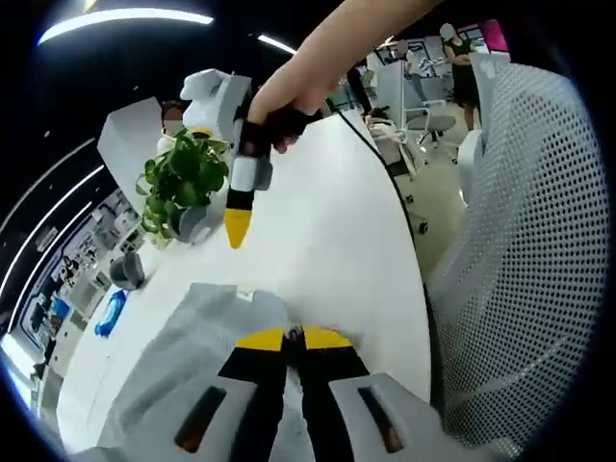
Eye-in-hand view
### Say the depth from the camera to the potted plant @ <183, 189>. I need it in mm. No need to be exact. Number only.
481

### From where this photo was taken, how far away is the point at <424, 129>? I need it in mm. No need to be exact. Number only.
1484

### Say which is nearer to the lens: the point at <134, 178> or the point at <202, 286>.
point at <202, 286>

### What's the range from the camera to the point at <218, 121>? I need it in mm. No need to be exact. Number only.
160

